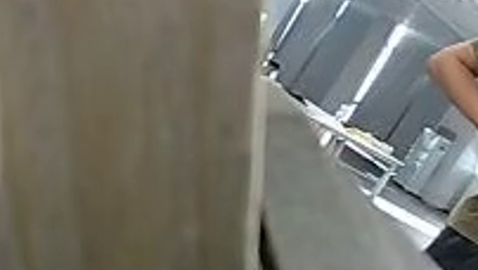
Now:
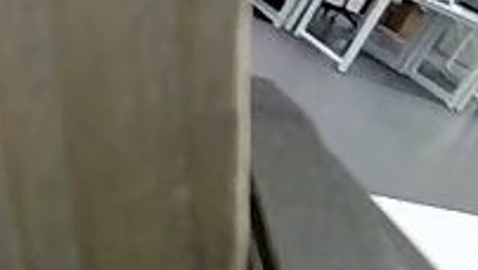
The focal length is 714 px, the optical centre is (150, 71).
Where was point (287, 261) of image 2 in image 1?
on the gripper
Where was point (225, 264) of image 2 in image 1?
on the gripper
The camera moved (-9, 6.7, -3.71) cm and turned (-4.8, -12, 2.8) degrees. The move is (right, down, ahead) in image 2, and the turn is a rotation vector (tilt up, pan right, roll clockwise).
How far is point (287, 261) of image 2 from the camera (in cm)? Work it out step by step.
Match in image 1: it moves with the camera, so can't triangulate
Estimated depth ≈ 5.7 cm
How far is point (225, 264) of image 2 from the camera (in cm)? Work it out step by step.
Match in image 1: it moves with the camera, so can't triangulate
Estimated depth ≈ 5.9 cm
